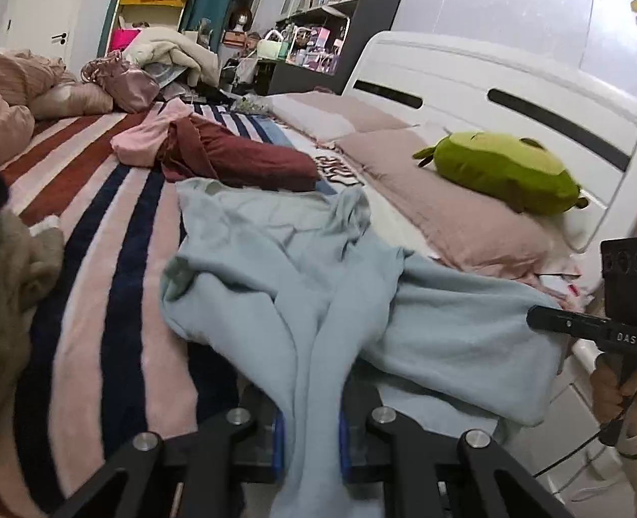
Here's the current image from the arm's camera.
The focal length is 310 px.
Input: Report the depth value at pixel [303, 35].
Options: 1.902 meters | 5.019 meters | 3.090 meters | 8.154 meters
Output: 1.902 meters
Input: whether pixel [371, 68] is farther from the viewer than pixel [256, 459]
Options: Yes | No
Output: Yes
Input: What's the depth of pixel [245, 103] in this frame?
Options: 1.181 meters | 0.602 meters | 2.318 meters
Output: 1.181 meters
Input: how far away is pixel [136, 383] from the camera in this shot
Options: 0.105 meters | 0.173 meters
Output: 0.173 meters
